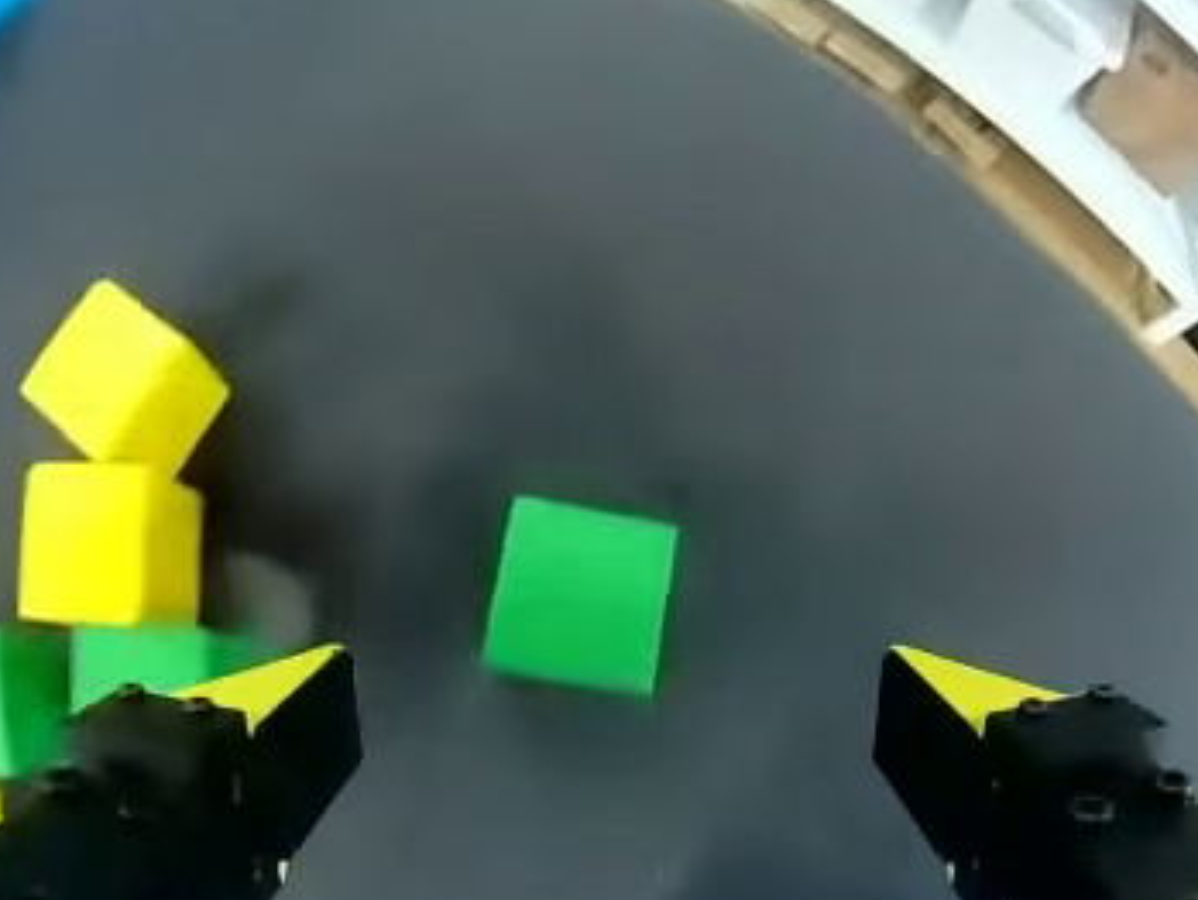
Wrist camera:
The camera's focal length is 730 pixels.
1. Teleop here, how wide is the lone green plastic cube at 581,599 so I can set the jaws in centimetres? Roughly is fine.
approximately 3cm
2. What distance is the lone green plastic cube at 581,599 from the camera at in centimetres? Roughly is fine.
approximately 12cm
